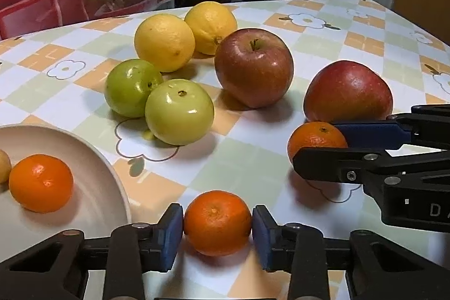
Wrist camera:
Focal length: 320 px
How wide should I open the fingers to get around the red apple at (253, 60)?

Approx. 0.064 m

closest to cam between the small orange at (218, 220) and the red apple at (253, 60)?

The small orange

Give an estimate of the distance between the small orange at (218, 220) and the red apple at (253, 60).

Approx. 0.132 m

